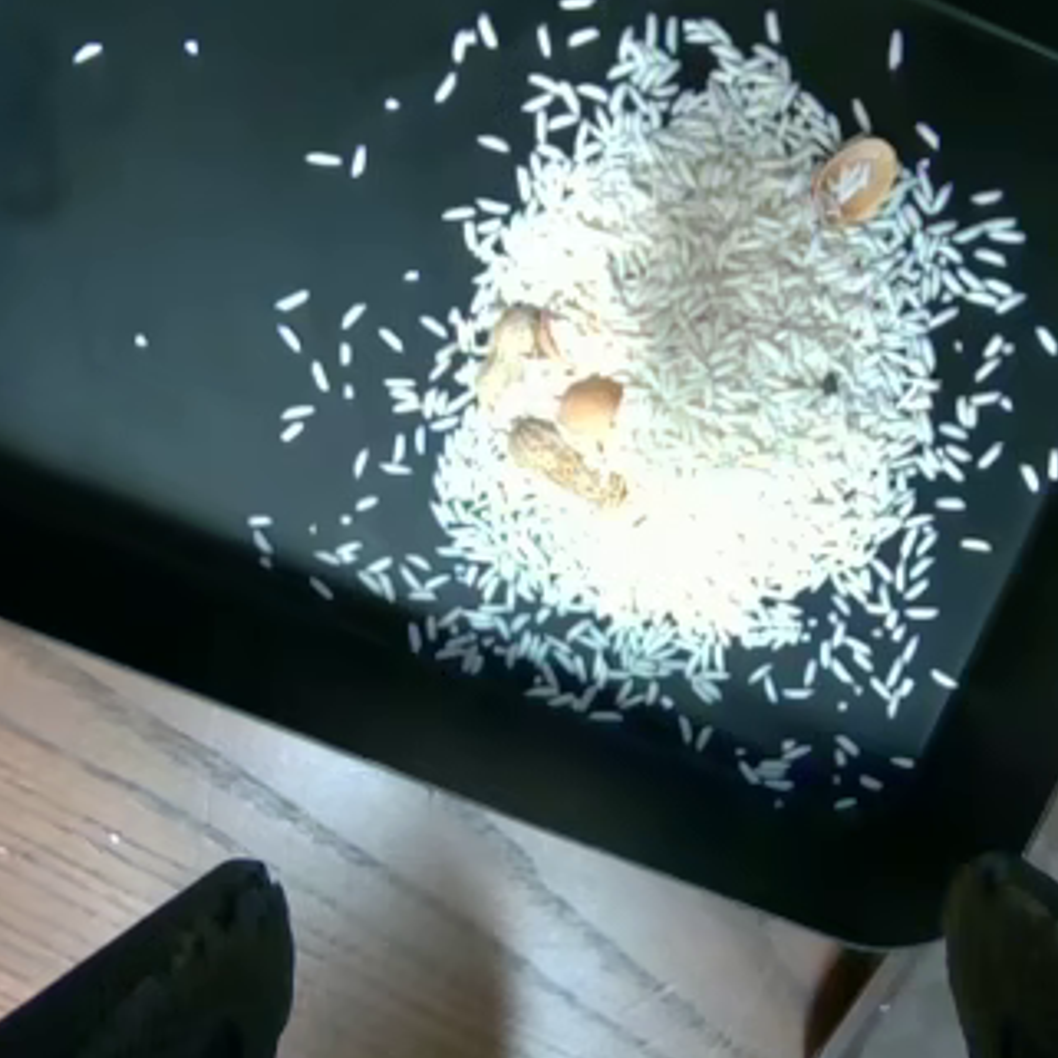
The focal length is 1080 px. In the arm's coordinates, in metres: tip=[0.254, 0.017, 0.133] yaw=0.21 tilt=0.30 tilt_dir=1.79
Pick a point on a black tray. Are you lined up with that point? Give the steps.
Black tray: pixel (31, 463)
Where the gripper would land: (605, 589)
Offset right in the picture ~ -0.126 m
Offset up in the picture ~ 0.026 m
Picture right, in the arm's axes = (cos(yaw), sin(yaw)) = (cos(0.21), sin(0.21)) = (0.978, 0.208)
Picture up, in the arm's axes = (-sin(yaw), cos(yaw)) = (-0.208, 0.978)
Move = offset right * picture right + offset up * picture up = -0.126 * (0.978, 0.208) + 0.026 * (-0.208, 0.978) = (-0.129, -0.001) m
Goal = tip + move = (0.254, 0.017) + (-0.129, -0.001) = (0.125, 0.016) m
Length of the move = sqrt((-0.129)**2 + (-0.001)**2) = 0.129 m
Lined up (within 0.02 m)? 0.129 >= 0.02, so no
